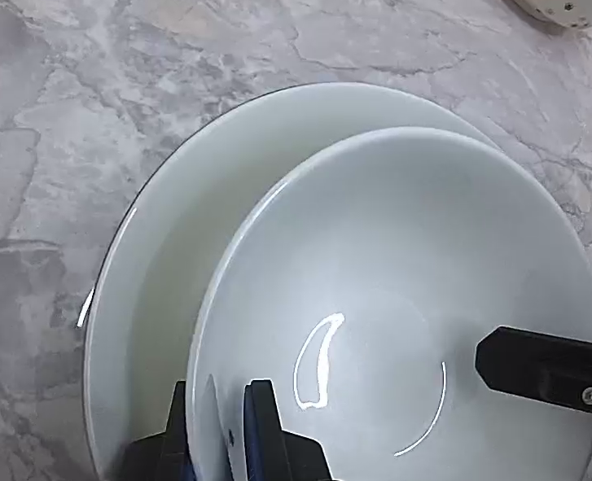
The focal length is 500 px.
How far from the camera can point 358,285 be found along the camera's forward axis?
14.9 centimetres

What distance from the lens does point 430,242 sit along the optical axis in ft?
0.50

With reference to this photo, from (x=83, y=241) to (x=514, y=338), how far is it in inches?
6.10

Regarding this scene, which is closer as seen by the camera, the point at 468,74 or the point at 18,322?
the point at 18,322

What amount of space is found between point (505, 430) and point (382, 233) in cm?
8.2

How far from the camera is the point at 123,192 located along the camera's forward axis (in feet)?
0.61

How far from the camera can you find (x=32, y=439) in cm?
15.2

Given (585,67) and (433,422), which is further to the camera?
(585,67)

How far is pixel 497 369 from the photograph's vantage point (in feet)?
0.49

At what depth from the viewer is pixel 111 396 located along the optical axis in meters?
0.11

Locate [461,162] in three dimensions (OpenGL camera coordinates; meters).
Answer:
(0.048, 0.023, -0.140)

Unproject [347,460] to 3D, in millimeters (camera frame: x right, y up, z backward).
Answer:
(18, -70, -151)

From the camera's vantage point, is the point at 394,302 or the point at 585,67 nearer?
the point at 394,302

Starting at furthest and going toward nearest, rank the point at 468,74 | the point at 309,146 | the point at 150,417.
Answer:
the point at 468,74 > the point at 309,146 > the point at 150,417

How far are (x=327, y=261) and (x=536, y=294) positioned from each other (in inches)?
2.95

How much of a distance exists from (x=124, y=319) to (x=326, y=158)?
6.1 cm

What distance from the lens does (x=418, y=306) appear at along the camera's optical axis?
0.519ft

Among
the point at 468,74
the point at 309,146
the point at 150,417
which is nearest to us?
the point at 150,417

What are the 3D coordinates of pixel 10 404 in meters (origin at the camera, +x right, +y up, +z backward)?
(-0.101, -0.059, -0.152)

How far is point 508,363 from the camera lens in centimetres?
14.8

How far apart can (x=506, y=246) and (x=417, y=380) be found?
0.05 meters

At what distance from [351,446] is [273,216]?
8.4cm

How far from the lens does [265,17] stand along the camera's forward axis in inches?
9.11
